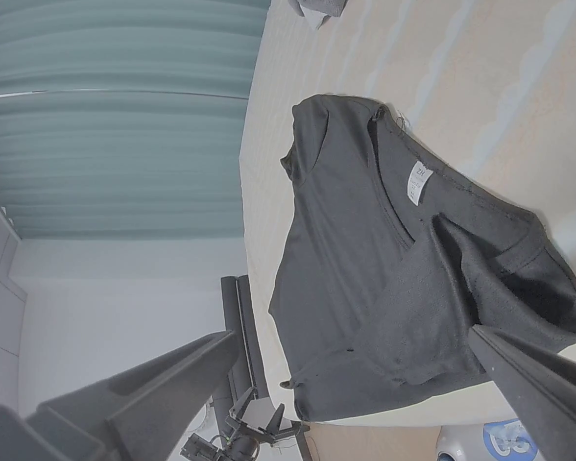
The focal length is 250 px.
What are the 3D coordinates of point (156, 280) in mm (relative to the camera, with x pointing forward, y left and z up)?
(2344, 1257, -476)

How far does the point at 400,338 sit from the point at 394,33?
0.932ft

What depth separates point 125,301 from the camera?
215.3 cm

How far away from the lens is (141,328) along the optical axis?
209.4cm

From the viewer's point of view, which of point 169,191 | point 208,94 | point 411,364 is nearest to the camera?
point 411,364

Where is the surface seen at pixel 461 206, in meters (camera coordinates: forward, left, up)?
(0.142, -0.115, 0.015)

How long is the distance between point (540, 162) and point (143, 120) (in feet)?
6.670

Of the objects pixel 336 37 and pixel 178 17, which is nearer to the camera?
pixel 336 37

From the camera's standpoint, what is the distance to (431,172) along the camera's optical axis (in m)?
0.164

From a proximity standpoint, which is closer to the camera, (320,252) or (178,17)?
(320,252)

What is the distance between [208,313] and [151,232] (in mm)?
969

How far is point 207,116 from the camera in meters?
1.663

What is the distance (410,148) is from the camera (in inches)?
7.31

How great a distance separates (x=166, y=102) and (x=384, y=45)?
5.707 ft

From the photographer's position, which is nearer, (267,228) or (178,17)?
(267,228)

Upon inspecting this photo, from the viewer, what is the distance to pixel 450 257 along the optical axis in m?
0.145

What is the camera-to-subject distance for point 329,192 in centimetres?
33.5

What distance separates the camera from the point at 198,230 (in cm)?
266.3

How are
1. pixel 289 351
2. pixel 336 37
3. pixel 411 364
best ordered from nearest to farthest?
1. pixel 411 364
2. pixel 336 37
3. pixel 289 351

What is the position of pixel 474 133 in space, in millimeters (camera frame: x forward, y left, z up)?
(128, -119, 62)

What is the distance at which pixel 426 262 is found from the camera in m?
0.165

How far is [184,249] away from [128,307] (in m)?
0.784

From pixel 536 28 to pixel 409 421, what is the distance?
34.7cm
